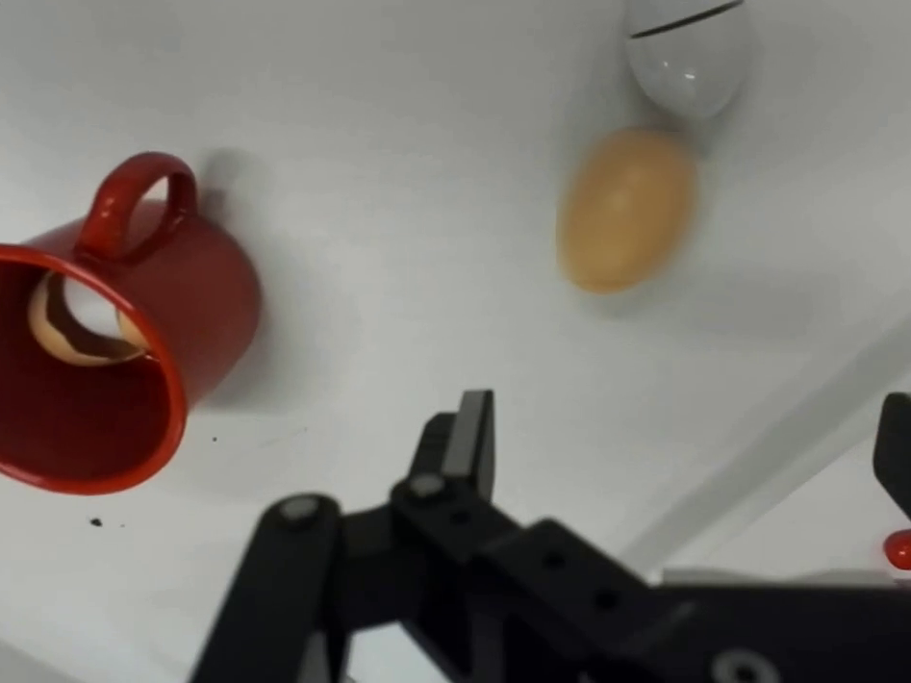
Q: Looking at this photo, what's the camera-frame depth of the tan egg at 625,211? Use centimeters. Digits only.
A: 25
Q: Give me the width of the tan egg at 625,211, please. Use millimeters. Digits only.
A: 46
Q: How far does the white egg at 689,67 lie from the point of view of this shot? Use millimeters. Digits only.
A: 226
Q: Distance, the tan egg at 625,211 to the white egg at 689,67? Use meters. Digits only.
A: 0.05
